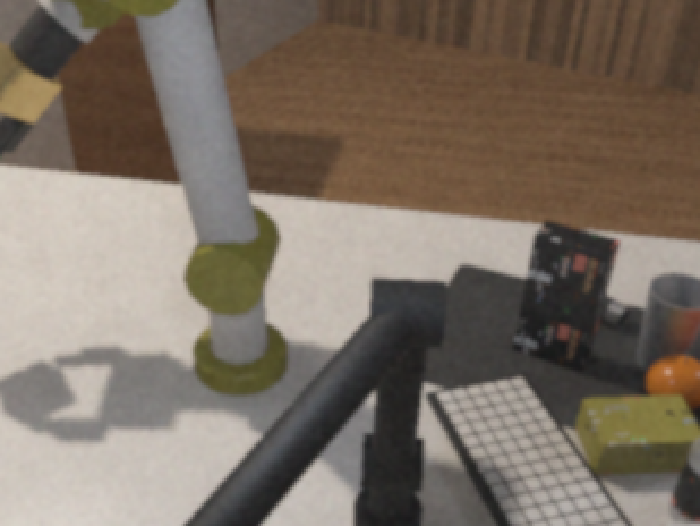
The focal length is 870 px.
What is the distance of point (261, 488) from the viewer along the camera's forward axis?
60.8 cm

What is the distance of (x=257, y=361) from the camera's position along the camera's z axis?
109.5cm

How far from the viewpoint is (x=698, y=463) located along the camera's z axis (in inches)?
35.76

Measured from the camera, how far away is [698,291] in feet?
3.695
